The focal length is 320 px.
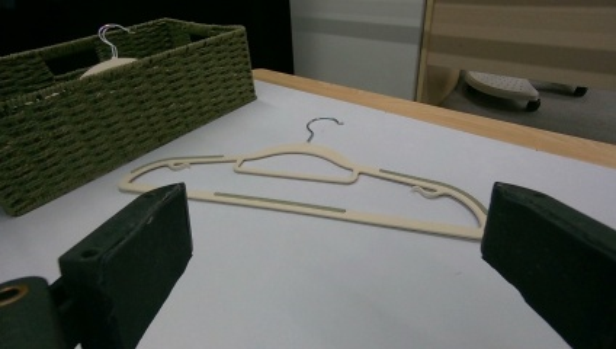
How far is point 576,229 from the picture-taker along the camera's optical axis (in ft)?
0.220

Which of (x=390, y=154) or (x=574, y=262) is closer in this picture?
(x=574, y=262)

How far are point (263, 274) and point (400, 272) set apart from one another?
0.370ft

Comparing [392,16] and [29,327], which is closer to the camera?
[29,327]

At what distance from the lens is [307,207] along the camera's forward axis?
32.6 cm

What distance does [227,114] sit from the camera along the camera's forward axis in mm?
526

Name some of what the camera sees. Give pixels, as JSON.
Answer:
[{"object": "hanger", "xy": [305, 186]}]

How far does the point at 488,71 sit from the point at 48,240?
1508 millimetres

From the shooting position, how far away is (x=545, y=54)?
1159mm

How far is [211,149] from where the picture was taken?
439 mm

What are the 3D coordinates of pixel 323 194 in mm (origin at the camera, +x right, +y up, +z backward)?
(17, -22, -343)

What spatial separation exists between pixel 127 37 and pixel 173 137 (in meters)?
0.281

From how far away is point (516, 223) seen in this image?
3.15 inches

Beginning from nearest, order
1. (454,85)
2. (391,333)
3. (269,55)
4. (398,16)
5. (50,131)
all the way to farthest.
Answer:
(391,333) → (50,131) → (398,16) → (269,55) → (454,85)

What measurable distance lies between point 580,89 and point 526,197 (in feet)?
7.305

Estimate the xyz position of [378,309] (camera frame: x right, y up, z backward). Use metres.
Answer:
(0.052, -0.100, -0.232)

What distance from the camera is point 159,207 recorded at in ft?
0.250

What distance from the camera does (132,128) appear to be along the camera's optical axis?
420 millimetres
